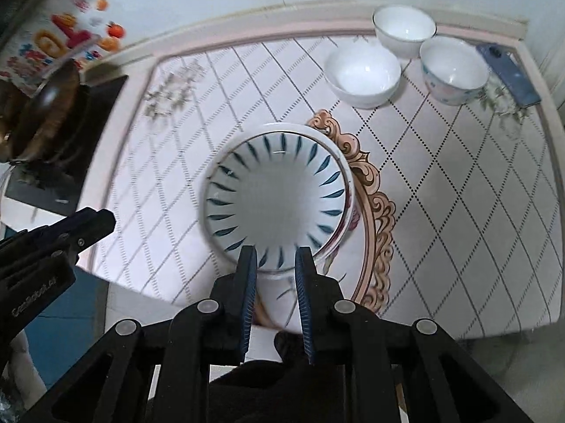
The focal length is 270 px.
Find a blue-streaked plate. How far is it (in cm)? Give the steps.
Location: (280, 191)
Edges: (271, 272), (283, 123)
Span in pixels = sqrt((283 - 271)**2 + (272 - 123)**2) = 149 px
Physical span ~ 19.5 cm
Depth = focal length * physical span / span in pixels = 270 * 19.5 / 149 = 35.3 cm
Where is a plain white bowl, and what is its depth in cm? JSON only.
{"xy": [362, 73], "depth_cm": 40.9}
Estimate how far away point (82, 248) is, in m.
0.143
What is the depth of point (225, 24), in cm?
52.1
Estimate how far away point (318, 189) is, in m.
0.339
